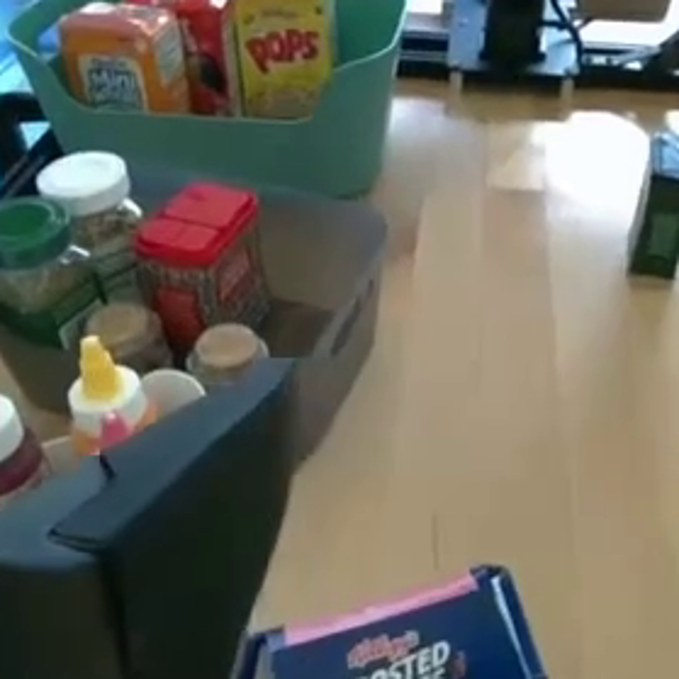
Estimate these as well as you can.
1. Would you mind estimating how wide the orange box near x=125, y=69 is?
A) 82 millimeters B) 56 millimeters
A
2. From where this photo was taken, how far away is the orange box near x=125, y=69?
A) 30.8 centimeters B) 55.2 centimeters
B
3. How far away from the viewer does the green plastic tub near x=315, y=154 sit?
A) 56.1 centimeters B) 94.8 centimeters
A
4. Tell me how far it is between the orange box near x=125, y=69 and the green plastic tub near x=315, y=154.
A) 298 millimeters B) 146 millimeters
B
